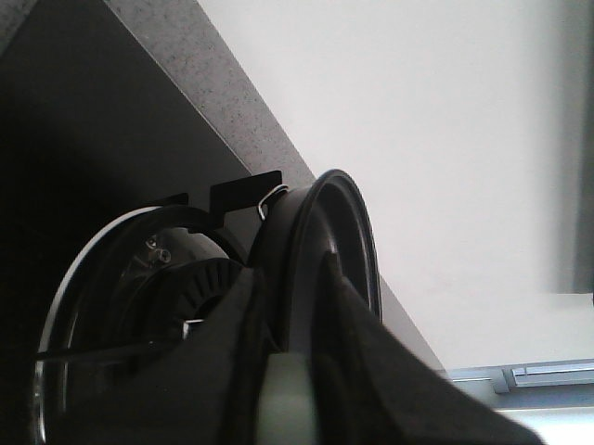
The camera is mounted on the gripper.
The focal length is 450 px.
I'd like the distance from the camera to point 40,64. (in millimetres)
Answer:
214 millimetres
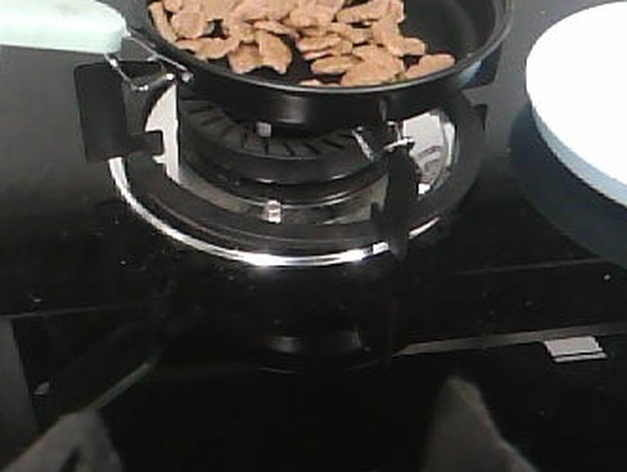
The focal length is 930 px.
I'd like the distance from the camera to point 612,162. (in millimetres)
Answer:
462 millimetres
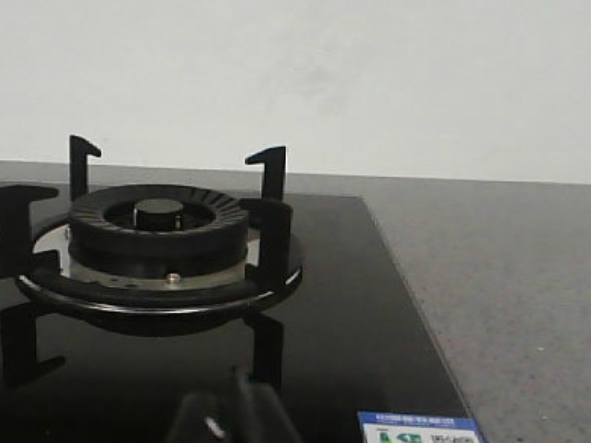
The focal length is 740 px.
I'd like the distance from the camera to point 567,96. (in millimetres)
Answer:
734 millimetres
